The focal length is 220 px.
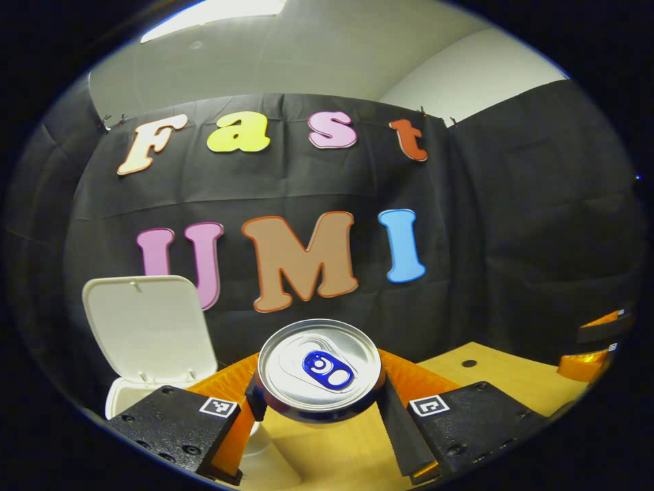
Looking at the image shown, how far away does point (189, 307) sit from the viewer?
0.770ft

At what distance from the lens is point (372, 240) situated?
67.4cm

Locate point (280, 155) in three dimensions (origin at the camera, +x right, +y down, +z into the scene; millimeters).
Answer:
(-155, -344, 653)

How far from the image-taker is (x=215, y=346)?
51.8cm

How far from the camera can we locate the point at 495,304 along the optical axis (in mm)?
595

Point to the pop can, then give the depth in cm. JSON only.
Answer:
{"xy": [319, 368], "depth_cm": 9.0}

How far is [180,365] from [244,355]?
375 mm

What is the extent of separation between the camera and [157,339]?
197 mm

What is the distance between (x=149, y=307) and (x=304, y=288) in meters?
0.437

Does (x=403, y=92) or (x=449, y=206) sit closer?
(x=449, y=206)

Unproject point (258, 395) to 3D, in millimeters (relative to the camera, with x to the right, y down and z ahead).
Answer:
(-34, 85, 79)

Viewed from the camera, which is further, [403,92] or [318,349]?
[403,92]

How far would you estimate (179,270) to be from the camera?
0.517 meters

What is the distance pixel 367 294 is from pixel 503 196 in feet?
2.186

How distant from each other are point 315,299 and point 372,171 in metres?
0.522

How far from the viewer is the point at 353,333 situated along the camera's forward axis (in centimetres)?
11.0

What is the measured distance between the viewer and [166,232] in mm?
513

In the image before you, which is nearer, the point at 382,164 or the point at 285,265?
the point at 285,265
